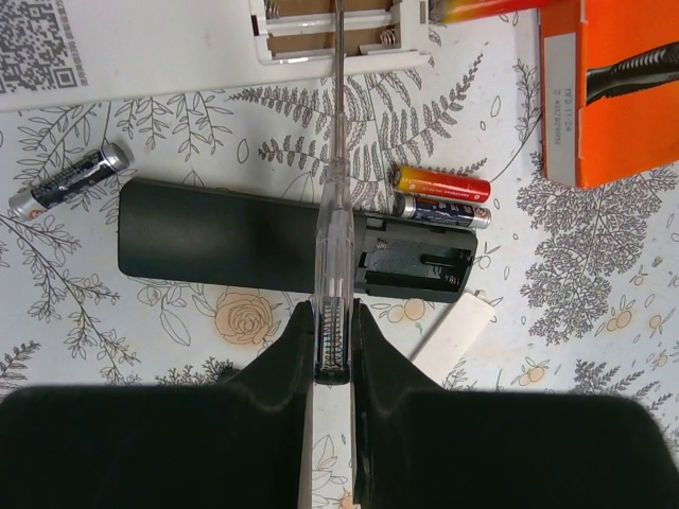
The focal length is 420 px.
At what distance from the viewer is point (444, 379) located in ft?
0.75

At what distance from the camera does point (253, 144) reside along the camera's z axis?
0.537 ft

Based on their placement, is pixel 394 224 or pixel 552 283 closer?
pixel 394 224

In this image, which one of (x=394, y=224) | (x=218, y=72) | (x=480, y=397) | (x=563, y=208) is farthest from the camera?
(x=563, y=208)

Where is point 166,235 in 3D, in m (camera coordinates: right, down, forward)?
(-0.066, -0.009, 0.157)

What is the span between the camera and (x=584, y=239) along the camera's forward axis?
213 mm

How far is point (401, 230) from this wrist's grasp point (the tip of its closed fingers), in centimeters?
5.0

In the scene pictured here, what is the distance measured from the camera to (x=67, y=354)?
179 mm

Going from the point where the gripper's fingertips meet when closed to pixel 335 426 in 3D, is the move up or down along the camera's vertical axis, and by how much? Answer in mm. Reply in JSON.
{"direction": "down", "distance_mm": 72}

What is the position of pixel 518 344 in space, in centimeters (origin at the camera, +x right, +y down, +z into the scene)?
(9.9, 4.7, 23.0)

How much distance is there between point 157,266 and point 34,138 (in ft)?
0.20

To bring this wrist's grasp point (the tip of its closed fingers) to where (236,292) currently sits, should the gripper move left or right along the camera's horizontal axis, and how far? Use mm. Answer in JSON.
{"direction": "left", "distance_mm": 45}

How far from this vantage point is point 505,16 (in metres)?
0.17

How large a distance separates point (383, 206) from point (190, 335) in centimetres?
10.4

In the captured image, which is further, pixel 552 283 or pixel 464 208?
pixel 552 283

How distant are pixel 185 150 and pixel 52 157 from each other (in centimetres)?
4.7

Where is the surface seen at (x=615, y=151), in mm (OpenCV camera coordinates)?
(114, -45, 171)

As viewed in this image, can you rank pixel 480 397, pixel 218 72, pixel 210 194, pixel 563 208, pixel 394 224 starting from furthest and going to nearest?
pixel 563 208, pixel 394 224, pixel 210 194, pixel 218 72, pixel 480 397

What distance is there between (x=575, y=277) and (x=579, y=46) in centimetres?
11.8

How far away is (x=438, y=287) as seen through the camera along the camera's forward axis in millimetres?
193

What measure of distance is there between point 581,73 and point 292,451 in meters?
0.17

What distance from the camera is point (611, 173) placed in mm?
173

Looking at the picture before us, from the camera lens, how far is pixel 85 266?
0.17m

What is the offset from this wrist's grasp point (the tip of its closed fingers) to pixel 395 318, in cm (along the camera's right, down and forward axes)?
(2.9, 1.0, 5.8)

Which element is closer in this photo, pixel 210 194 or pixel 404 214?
pixel 210 194

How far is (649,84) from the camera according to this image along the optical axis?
166 mm

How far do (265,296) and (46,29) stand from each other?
4.72 inches
